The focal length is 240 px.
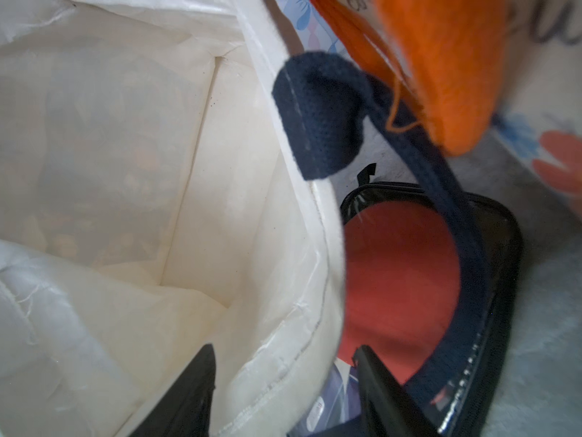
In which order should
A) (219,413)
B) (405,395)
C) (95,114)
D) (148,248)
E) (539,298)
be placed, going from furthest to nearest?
(148,248)
(95,114)
(539,298)
(219,413)
(405,395)

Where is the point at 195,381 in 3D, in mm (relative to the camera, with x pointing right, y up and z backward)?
(-30, -47, -76)

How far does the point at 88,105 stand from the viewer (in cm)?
23.2

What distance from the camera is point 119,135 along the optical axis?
0.837 ft

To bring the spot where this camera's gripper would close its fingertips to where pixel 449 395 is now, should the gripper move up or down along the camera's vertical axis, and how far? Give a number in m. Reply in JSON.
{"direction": "down", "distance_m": 0.055}

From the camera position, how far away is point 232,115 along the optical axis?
0.29 meters

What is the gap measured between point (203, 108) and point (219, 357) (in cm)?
24.5

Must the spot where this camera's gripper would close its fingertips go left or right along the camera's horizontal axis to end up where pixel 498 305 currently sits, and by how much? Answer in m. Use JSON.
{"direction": "right", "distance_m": 0.128}

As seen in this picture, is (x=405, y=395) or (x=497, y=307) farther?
(x=497, y=307)

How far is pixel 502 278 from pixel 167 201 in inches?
12.81

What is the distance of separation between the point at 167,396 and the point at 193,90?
0.28 metres

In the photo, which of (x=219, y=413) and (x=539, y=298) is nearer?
(x=219, y=413)

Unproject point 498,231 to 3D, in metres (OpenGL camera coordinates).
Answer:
(0.138, -0.008, -0.161)

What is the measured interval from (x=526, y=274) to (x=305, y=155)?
17.4cm

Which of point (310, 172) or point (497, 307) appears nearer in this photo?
point (310, 172)

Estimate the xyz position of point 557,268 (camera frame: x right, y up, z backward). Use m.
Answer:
(0.162, -0.028, -0.147)

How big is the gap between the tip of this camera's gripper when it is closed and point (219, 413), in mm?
58

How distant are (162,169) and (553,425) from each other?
1.206 ft

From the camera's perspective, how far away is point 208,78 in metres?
0.27

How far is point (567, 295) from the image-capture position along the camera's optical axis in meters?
0.14

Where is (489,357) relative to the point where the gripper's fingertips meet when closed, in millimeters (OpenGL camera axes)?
(122, -30, -56)

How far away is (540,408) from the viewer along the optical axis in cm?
13.7

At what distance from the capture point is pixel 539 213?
162 millimetres

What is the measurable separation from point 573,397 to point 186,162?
358 millimetres

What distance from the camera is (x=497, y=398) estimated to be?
0.498ft

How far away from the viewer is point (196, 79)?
268 mm

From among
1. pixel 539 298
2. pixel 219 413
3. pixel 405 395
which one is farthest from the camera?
pixel 539 298
